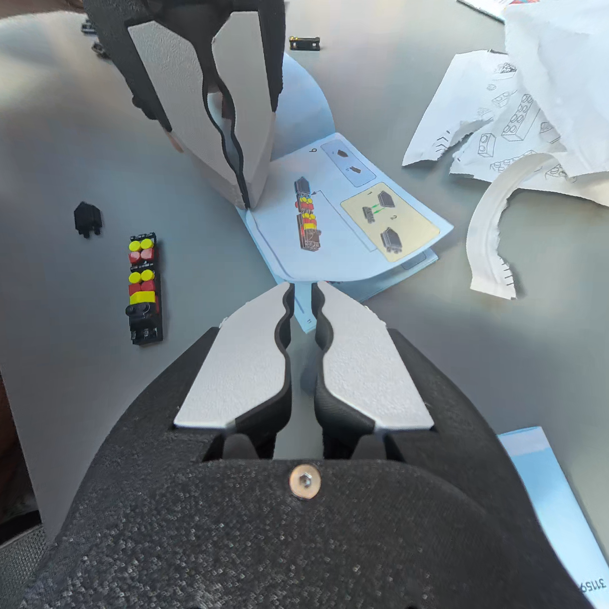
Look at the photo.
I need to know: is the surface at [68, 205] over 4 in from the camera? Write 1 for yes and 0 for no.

1

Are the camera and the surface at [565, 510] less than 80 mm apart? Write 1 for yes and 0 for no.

0

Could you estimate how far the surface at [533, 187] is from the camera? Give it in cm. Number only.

17.1

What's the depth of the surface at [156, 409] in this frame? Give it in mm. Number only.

66

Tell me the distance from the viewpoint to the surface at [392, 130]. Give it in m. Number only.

0.209

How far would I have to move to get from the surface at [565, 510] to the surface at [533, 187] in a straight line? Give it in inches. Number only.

7.4

